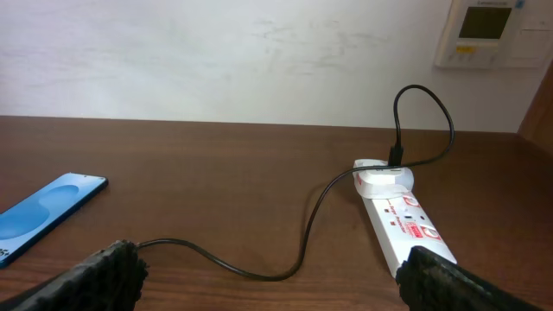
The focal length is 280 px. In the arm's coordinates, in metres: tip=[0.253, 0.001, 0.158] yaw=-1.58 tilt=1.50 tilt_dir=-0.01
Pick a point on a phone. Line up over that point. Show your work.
Phone: pixel (33, 217)
Spot straight below the gripper: below the picture
Gap right in the picture ≈ -0.288 m
Gap up in the picture ≈ 0.185 m
Picture right, in the arm's axes = (cos(yaw), sin(yaw)) = (cos(-1.58), sin(-1.58)) = (-0.009, -1.000)
Picture up, in the arm's axes = (-sin(yaw), cos(yaw)) = (1.000, -0.009)
Move = gap right * picture right + gap up * picture up = -0.288 * (-0.009, -1.000) + 0.185 * (1.000, -0.009) = (0.188, 0.286) m
New position = tip + move = (0.253, 0.001) + (0.188, 0.286) = (0.441, 0.287) m
Length of the move = sqrt(0.188^2 + 0.286^2) = 0.342 m
Lined up to begin with (within 0.02 m)? 0.342 >= 0.02, so no
